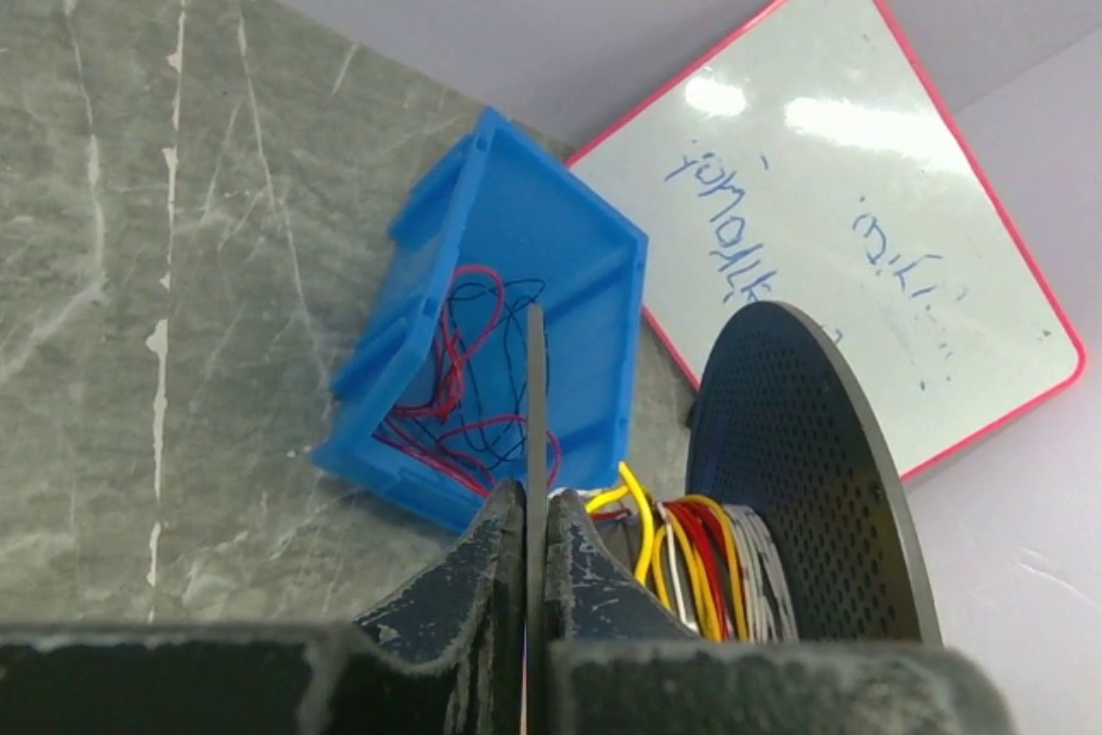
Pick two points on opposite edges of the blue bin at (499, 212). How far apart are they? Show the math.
True size ≈ 25.1 cm
Opposite edges: (439, 524), (568, 173)
Apparent size = sqrt((568 - 439)^2 + (524 - 173)^2) = 374 px
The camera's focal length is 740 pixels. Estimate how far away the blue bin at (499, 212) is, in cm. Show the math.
Depth = focal length * true size / apparent size = 740 * 25.1 / 374 = 49.7 cm
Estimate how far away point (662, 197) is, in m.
0.646
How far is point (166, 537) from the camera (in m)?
0.364
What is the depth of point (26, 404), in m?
0.343
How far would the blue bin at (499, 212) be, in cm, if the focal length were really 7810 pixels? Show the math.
Depth = focal length * true size / apparent size = 7810 * 25.1 / 374 = 524.1 cm
